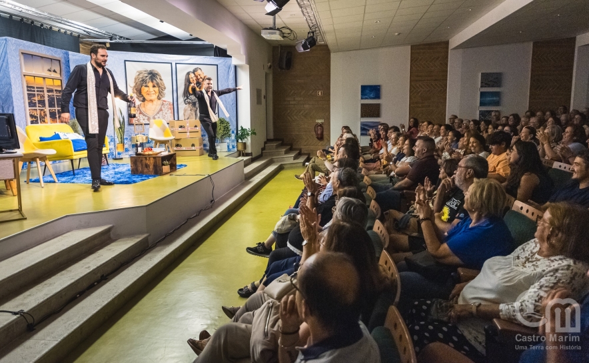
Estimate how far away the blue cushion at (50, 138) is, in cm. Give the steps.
Endpoints: (39, 138), (59, 135)
Actual size ≈ 34.4 cm
Size in the image = √((59 - 39)² + (138 - 135)²) = 20 px
Focal length ≈ 410 px
Depth = focal length · actual size / size in the image = 410 · 34.4 / 20 = 705.2 cm
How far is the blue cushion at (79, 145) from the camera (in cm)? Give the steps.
Endpoints: (72, 145), (86, 145)
Actual size ≈ 25.1 cm
Size in the image = 86 - 72 = 14 px
Depth = focal length · actual size / size in the image = 410 · 25.1 / 14 = 735.1 cm
